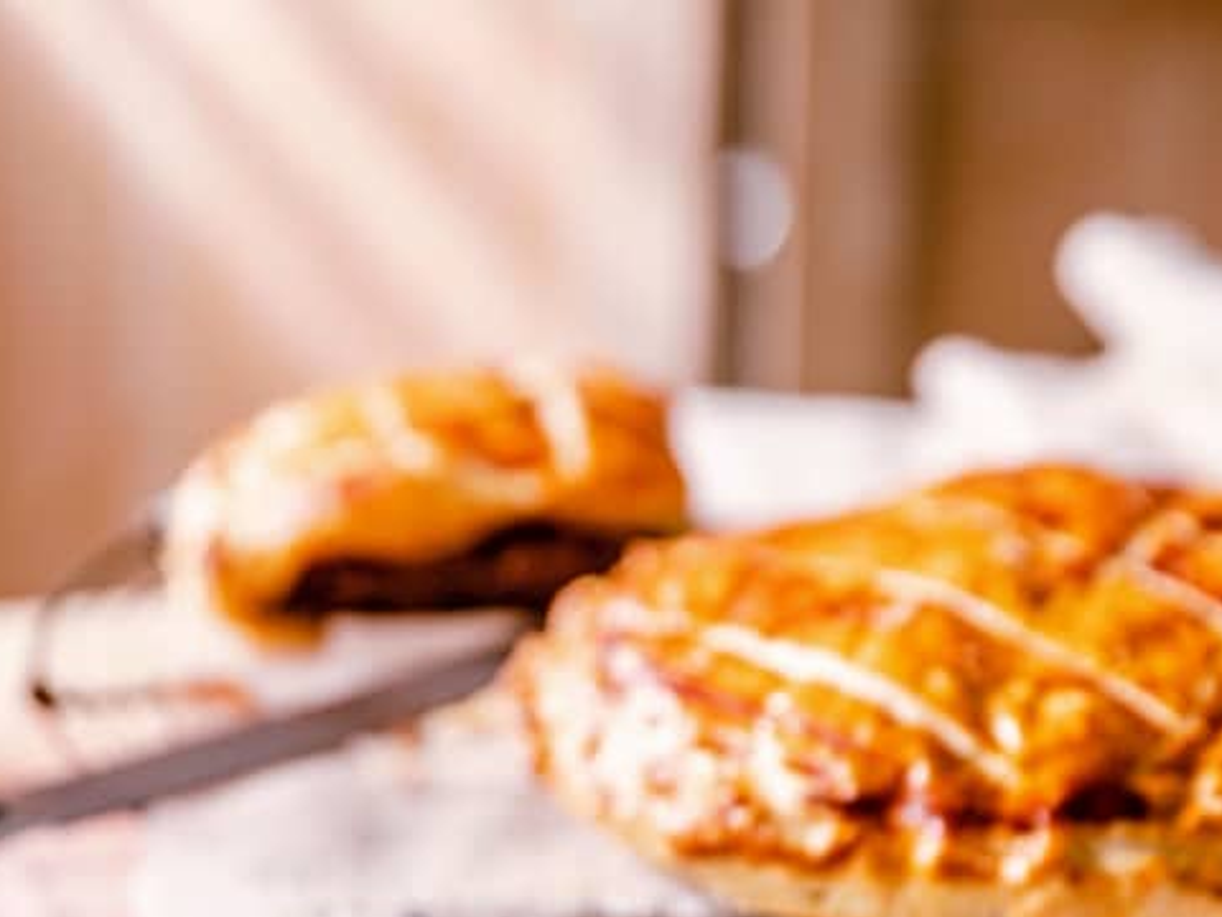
What depth does the camera see the scored pastry top near <418, 475> at (inches)? Just the number.
=> 35.7
